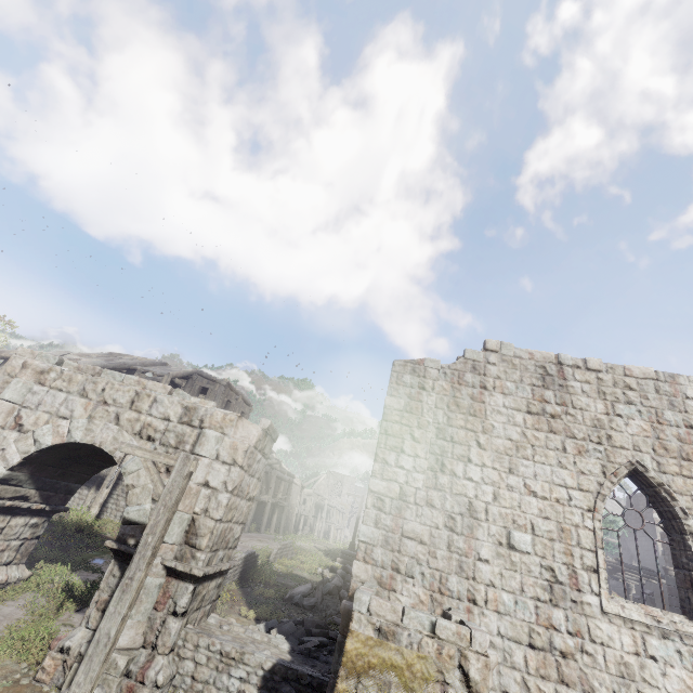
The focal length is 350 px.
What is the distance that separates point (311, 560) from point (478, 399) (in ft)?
53.0

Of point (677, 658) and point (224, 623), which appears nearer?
point (677, 658)

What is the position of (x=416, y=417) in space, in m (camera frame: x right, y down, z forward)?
(1.84, 1.87, 9.12)

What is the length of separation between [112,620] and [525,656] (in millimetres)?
7698

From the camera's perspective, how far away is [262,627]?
10.0m

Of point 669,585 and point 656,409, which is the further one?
point 669,585

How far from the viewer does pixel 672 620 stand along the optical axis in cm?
706

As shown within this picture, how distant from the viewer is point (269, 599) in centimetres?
1270

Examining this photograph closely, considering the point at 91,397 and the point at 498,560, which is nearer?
the point at 498,560

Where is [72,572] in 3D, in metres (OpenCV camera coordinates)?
(-8.52, 7.00, 10.75)

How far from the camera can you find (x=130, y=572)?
5812 mm

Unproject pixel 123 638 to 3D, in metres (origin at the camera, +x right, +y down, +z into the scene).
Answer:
(-4.34, 5.70, 6.77)

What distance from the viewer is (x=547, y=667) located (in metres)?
6.86

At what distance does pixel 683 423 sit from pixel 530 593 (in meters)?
5.88

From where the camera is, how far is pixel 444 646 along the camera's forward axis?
5.11 m

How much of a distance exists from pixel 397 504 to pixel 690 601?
6.34 meters

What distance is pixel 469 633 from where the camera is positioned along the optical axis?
5129mm

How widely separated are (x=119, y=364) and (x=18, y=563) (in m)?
11.6

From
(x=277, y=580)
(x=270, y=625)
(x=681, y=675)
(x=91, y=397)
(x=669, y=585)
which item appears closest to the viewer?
(x=681, y=675)

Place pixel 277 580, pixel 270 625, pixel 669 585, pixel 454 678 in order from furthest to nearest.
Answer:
pixel 669 585 > pixel 277 580 > pixel 270 625 > pixel 454 678

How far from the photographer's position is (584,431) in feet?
29.4

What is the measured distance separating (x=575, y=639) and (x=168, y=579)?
8559 mm

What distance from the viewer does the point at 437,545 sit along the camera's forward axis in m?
7.98
